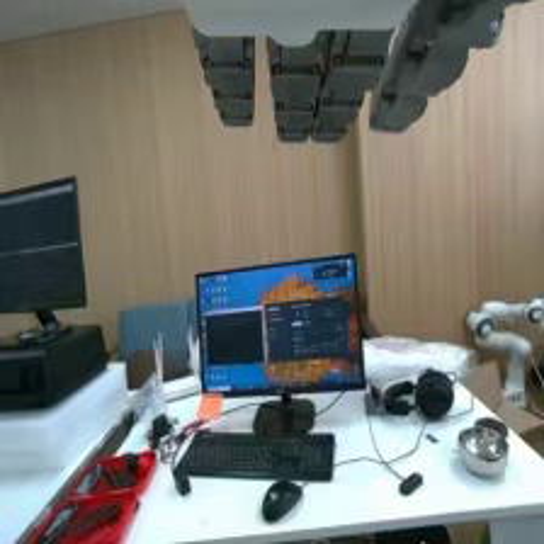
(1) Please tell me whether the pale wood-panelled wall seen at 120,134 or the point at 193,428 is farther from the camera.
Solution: the pale wood-panelled wall seen at 120,134
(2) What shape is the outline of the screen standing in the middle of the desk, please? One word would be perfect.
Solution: Rectangular
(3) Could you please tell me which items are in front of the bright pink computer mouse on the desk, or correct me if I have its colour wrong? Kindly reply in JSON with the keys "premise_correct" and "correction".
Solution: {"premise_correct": false, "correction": "The computer mouse on the desk is black, not bright pink."}
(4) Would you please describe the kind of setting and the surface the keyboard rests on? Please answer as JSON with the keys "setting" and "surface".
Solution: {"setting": "indoor workspace", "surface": "white desk"}
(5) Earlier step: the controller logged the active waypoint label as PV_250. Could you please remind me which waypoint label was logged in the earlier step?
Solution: The logged waypoint label was PV_250.
